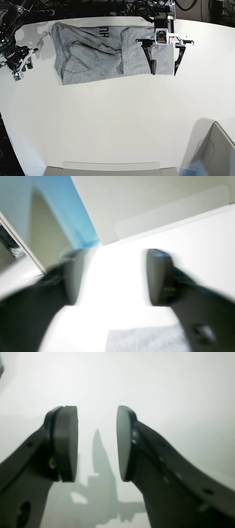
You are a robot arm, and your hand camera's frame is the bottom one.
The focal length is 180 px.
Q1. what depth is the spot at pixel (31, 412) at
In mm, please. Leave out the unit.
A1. 166

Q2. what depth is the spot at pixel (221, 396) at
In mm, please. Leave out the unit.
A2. 225

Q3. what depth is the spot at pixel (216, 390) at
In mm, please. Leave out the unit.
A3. 222

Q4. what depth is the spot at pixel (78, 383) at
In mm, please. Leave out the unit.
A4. 174

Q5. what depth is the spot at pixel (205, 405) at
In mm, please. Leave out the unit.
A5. 221

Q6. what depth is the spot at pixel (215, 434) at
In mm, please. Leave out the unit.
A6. 233

